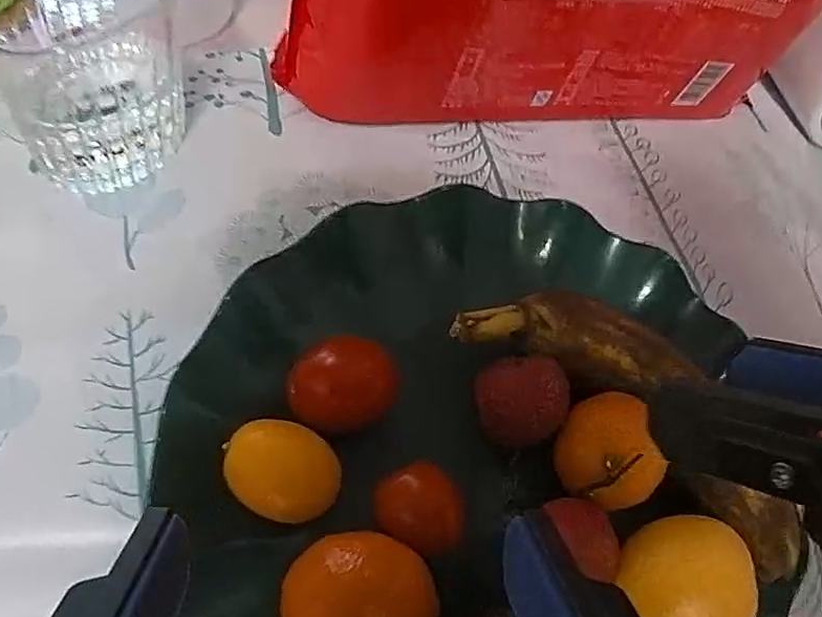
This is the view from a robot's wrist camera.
How far should the jaws open to grab the yellow fruit at (280,470) in centimeters? Say it as you would aloud.
=> Four centimetres
How wide is the tomato at (344,384) from the gripper's point of view in centimeters? Say it as you would aloud.
=> Four centimetres
how far between the green plate at (385,271) and the tomato at (344,384)
In centimeters, please. Say it as you would aloud.
=> Six centimetres
what depth is the yellow fruit at (280,470) at
In centimeters, please. Say it as you would aloud.
=> Nineteen centimetres
I want to know how far the green plate is from the camera. In centimeters, please. Say it as you would aloud.
=> Twenty-four centimetres
